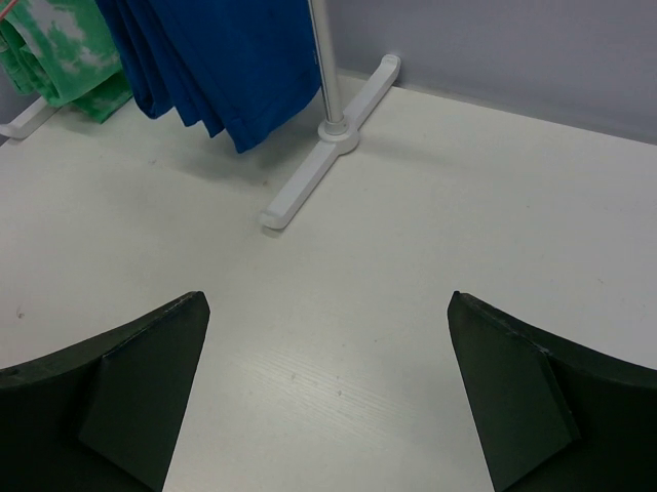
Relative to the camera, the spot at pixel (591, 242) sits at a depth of 48 cm.
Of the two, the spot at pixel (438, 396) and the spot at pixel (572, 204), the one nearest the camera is the spot at pixel (438, 396).
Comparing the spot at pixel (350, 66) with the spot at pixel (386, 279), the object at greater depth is the spot at pixel (350, 66).
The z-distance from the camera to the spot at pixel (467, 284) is 47 cm.
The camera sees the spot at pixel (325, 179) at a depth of 57 cm.
